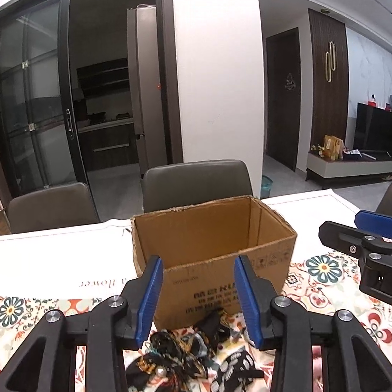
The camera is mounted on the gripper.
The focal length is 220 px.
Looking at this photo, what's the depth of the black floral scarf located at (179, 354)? About 24.3 centimeters
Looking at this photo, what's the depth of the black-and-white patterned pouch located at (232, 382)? About 17.2 centimeters
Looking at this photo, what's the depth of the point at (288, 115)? About 283.9 centimeters
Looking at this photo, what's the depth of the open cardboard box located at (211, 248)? About 43.5 centimeters
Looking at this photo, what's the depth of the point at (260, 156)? About 153.5 centimeters
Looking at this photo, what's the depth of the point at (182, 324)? About 30.3 centimeters
